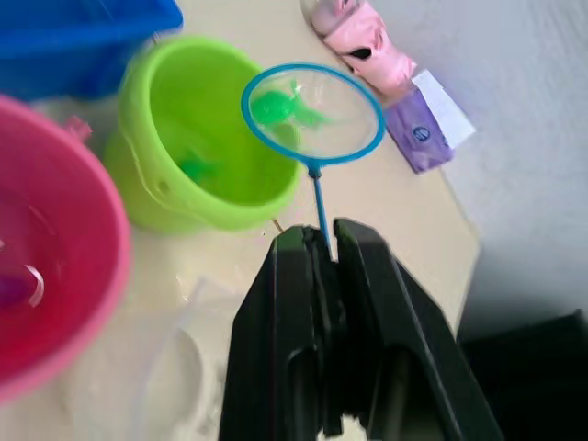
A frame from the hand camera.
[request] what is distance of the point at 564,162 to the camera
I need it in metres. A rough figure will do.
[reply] 0.53 metres.
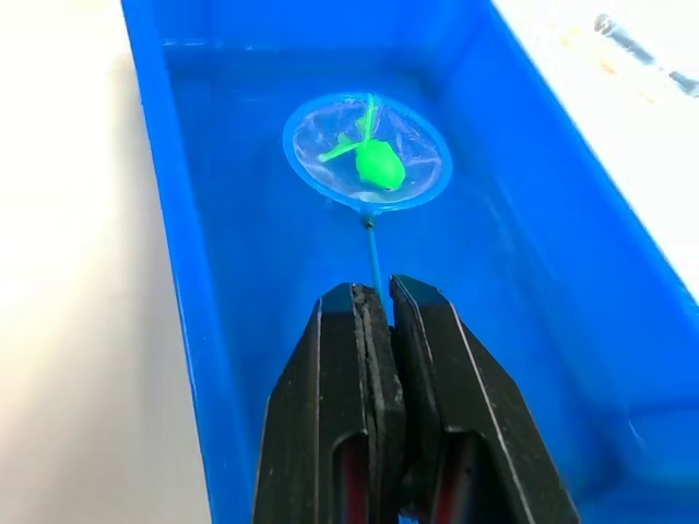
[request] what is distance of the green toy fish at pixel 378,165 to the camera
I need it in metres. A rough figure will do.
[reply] 0.18 metres.
